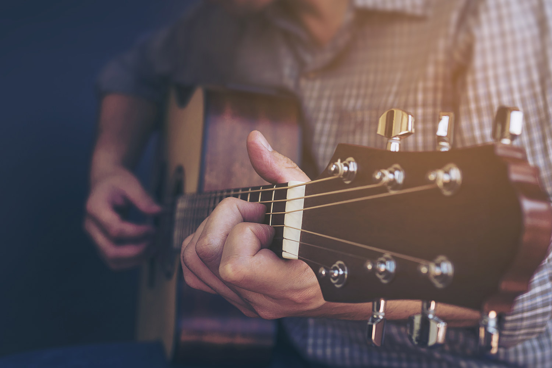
Prompt: What's the distance to the tuning peg near (427, 327) from the camera position?
A) 0.303 m
B) 0.117 m
C) 0.188 m
D) 0.073 m
Response: A

Prompt: Is the tuning peg near (427, 327) more than 0.0092 m wide, edge to edge?
A) Yes
B) No
Response: A

